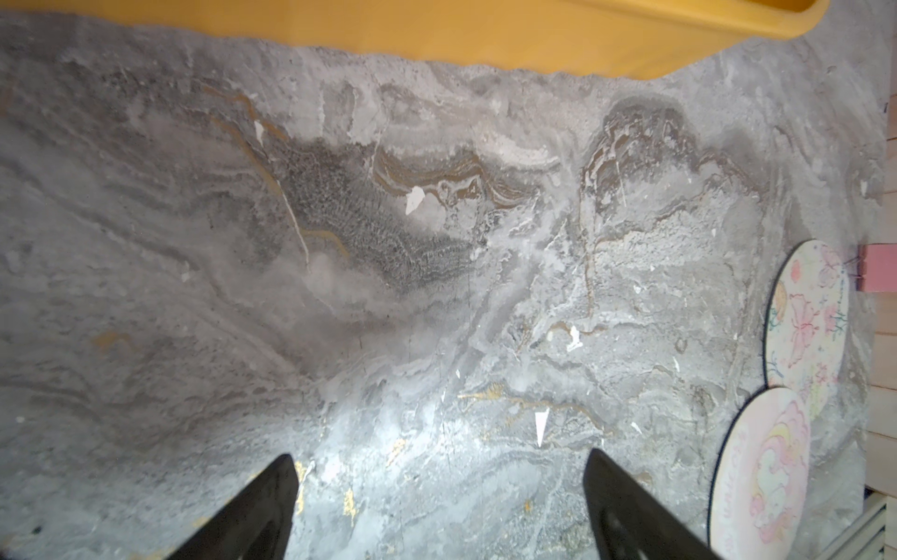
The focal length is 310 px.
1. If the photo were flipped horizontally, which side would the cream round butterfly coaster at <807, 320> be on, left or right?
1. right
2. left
2.
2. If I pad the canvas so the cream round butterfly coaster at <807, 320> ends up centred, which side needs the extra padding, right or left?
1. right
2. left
1.
